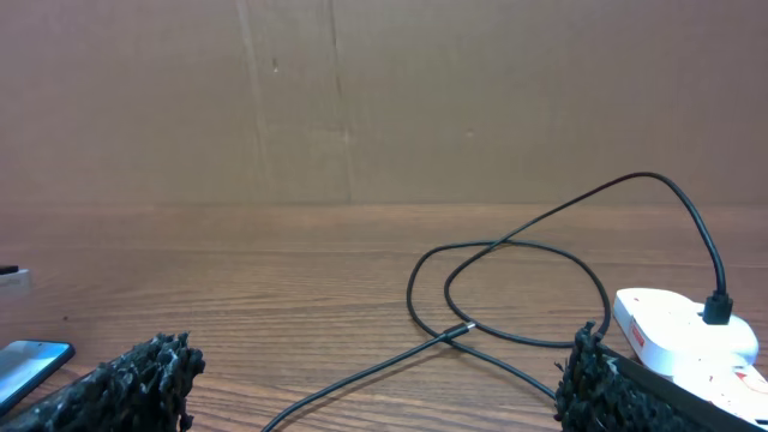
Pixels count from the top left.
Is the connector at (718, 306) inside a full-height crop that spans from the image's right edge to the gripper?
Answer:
yes
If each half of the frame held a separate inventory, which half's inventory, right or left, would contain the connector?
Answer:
right
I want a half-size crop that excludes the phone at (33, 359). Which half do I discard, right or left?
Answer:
left
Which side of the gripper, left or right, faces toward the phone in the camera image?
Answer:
left
